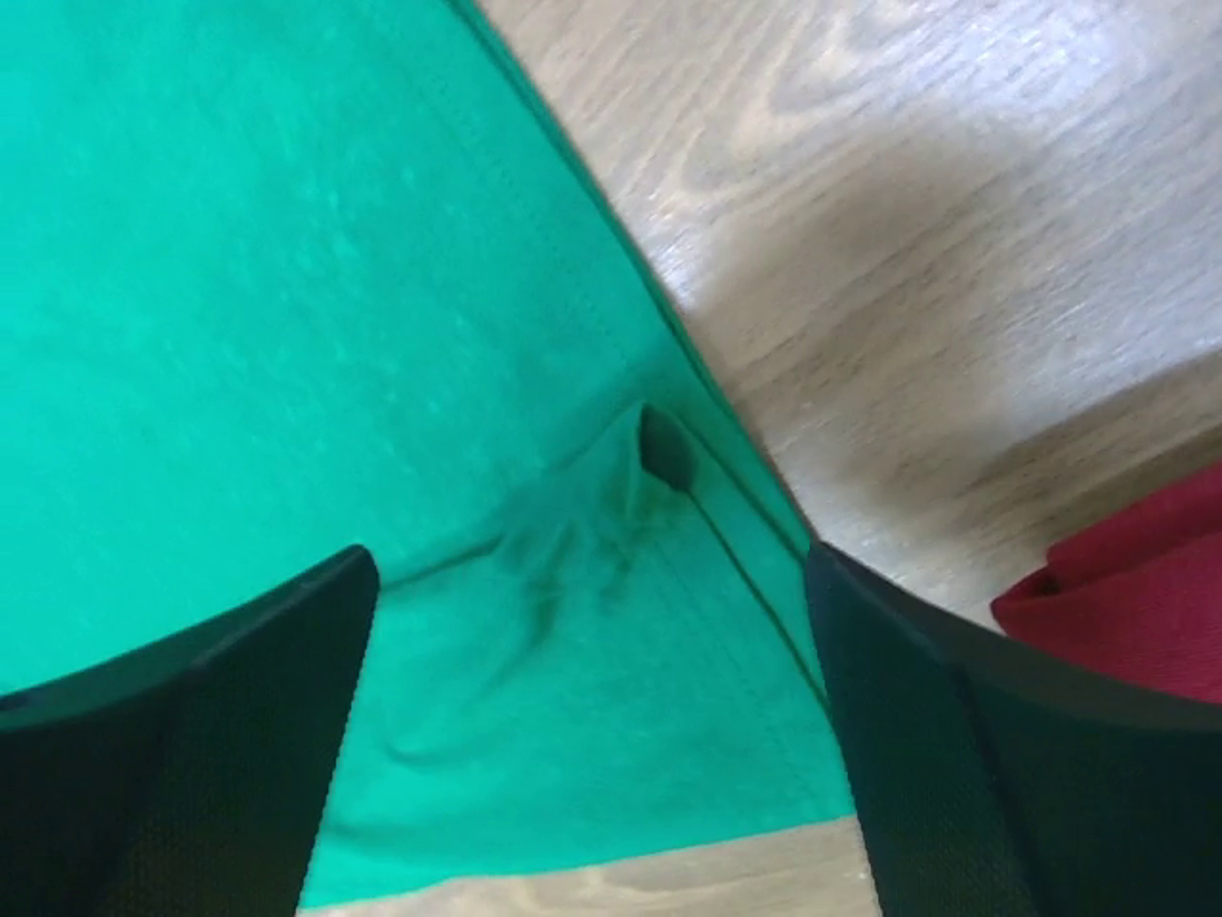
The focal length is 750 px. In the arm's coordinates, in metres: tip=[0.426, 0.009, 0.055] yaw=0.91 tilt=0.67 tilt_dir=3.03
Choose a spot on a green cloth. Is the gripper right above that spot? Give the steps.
Green cloth: pixel (329, 300)
Where the gripper would land: (651, 498)
Offset right in the picture ≈ -0.091 m
Offset up in the picture ≈ 0.046 m
Picture right, in the arm's axes = (cos(yaw), sin(yaw)) = (cos(0.91), sin(0.91)) = (0.614, 0.790)
Picture up, in the arm's axes = (-sin(yaw), cos(yaw)) = (-0.790, 0.614)
Move = offset right × picture right + offset up × picture up = -0.091 × (0.614, 0.790) + 0.046 × (-0.790, 0.614) = (-0.092, -0.044) m
Target = tip + move = (0.426, 0.009) + (-0.092, -0.044) = (0.334, -0.035) m
Length of the move = √((-0.092)² + (-0.044)²) = 0.102 m
Lined up (within 0.02 m)? 0.102 ≥ 0.02, so no
